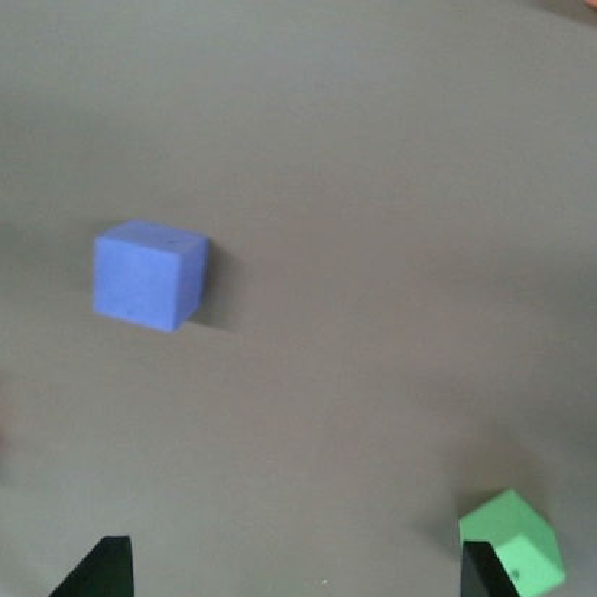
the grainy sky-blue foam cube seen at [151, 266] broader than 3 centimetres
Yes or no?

Yes.

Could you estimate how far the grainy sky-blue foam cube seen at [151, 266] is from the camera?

Roughly 395 millimetres.

